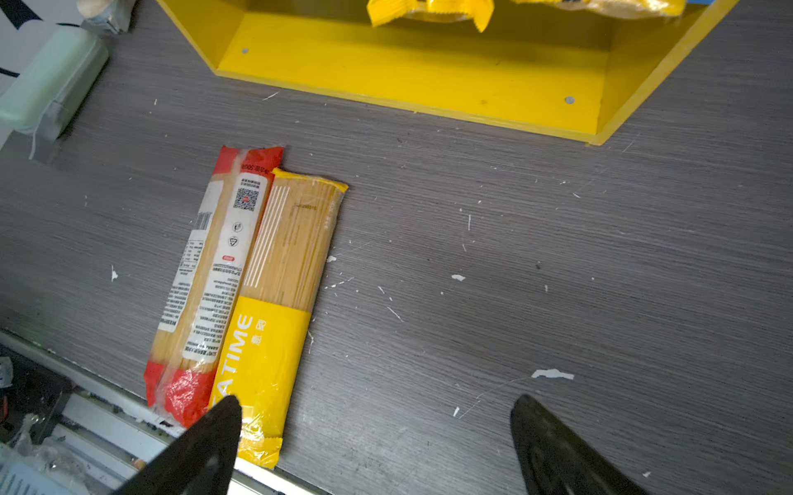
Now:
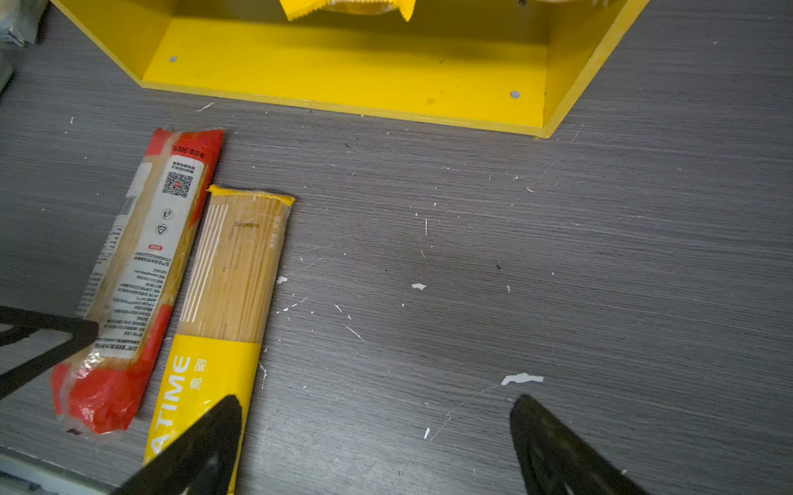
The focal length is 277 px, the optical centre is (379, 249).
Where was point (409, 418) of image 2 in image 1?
[440, 396]
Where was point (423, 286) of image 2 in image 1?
[462, 278]
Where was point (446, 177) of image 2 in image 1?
[492, 177]
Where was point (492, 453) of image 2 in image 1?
hidden
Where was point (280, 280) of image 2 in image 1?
[330, 259]
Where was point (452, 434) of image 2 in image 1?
[480, 416]
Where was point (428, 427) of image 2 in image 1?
[457, 406]
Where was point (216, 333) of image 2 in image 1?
[274, 299]
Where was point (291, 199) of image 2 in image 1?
[345, 187]
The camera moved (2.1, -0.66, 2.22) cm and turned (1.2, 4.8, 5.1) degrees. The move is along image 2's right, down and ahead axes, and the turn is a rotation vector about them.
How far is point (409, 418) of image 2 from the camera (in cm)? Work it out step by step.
Match in image 1: (440, 396)
Lens distortion: small, but non-square pixels can throw off triangulation
Estimated depth ≈ 23.4 cm
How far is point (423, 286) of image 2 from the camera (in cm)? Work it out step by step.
Match in image 1: (462, 278)
Lens distortion: small
Corrected for the turn = (462, 278) rotated by (-1.2, -4.8, -5.1) degrees = (440, 277)
Parallax in x = 440 − 423 = 17 px
Pixels from centre = 440 − 379 = 61 px
Depth = (focal length × move right − pixels from centre × move ahead) / parallax = (277 × 2.1 − 61 × 2.22) / 17 = (581.7 − 135.42) / 17 = 446.28 / 17 = 26.3 cm
